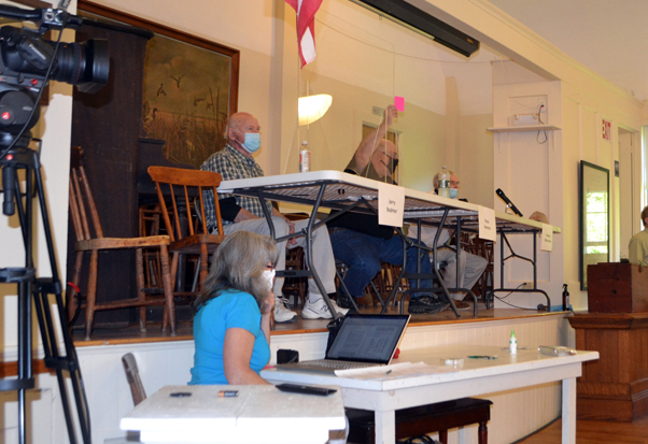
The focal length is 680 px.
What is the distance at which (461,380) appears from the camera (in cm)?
230

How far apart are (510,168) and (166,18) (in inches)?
138

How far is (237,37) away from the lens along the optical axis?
673 cm

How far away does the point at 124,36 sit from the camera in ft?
11.0

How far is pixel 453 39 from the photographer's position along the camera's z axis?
224 inches

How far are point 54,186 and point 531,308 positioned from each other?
4.84 m

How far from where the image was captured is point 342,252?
4330 millimetres

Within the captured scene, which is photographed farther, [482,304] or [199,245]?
[482,304]

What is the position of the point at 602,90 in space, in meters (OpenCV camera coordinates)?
(3.09, -1.45, 7.57)

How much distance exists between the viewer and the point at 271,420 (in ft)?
3.72

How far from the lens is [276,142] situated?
6963 mm

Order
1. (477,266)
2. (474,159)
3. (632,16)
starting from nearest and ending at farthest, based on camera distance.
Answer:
(477,266), (632,16), (474,159)

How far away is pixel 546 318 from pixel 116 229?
10.8 feet

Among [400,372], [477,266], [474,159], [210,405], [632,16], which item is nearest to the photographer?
[210,405]

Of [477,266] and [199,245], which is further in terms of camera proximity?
[477,266]

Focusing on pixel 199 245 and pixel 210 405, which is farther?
pixel 199 245

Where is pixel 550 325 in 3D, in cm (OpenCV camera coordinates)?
(174, 80, 519)

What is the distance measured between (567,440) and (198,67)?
15.0ft

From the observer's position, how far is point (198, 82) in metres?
6.29

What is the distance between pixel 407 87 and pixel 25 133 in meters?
7.83

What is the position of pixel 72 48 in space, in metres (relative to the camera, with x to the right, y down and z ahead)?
(-0.58, -0.40, 1.61)

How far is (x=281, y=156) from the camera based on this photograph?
6917mm

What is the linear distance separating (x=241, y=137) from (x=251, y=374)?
6.92 feet
